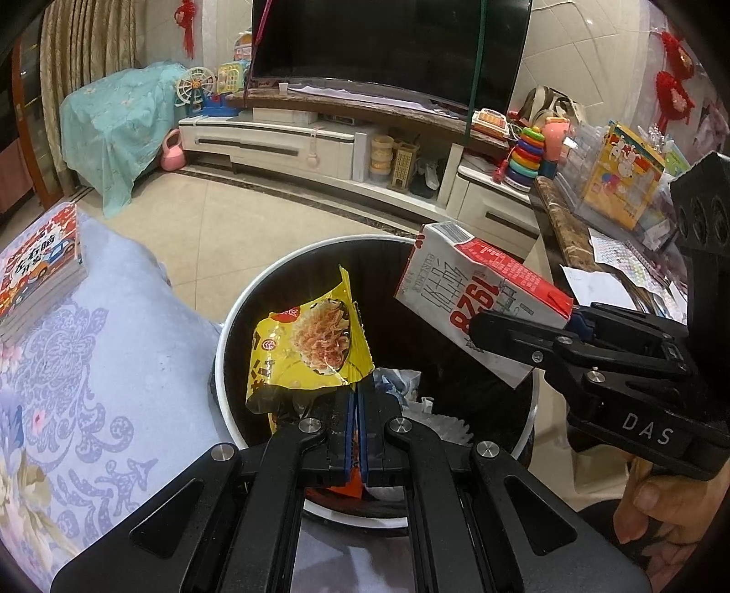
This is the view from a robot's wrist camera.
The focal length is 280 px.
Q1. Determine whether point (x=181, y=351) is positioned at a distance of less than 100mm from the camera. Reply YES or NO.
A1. NO

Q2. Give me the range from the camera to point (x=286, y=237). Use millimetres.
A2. 1018mm

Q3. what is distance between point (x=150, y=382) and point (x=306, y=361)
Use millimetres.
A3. 129mm

